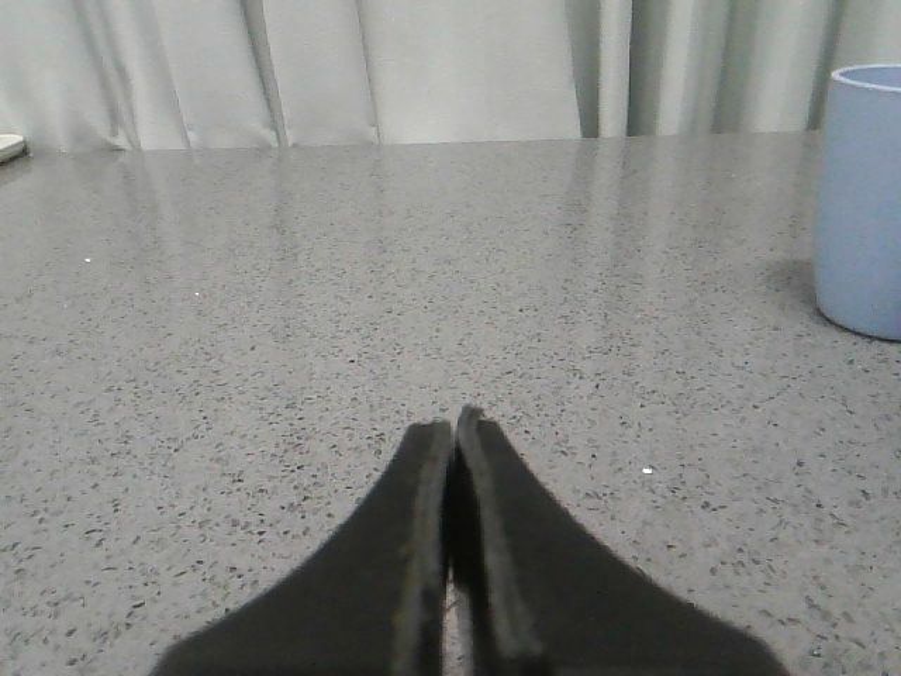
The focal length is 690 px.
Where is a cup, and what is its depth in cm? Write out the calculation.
Position in the image: (860, 200)
Edges: (857, 66), (857, 331)
Size in the image = 331 - 66 = 265 px
Actual size: about 11.4 cm
Depth = focal length * actual size / size in the image = 690 * 11.4 / 265 = 29.7 cm
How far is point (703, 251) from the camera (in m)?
0.396
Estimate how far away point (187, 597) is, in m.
0.188
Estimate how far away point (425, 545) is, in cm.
7.8
